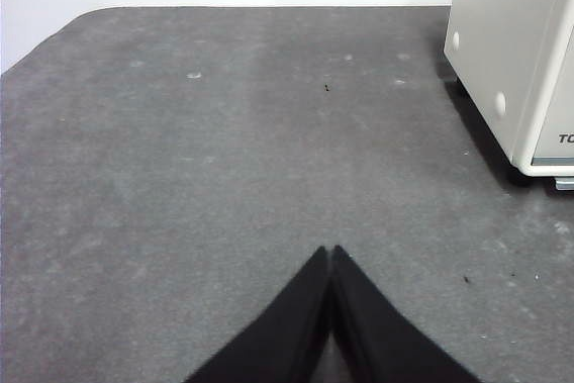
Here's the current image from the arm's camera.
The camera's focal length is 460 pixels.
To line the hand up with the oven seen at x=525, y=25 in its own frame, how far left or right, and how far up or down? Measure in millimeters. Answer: Shift 122 millimeters to the right and 42 millimeters up.
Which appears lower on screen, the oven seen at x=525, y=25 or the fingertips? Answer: The fingertips are lower in the photo.
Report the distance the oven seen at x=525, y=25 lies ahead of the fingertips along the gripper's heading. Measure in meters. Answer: 0.194 meters forward.
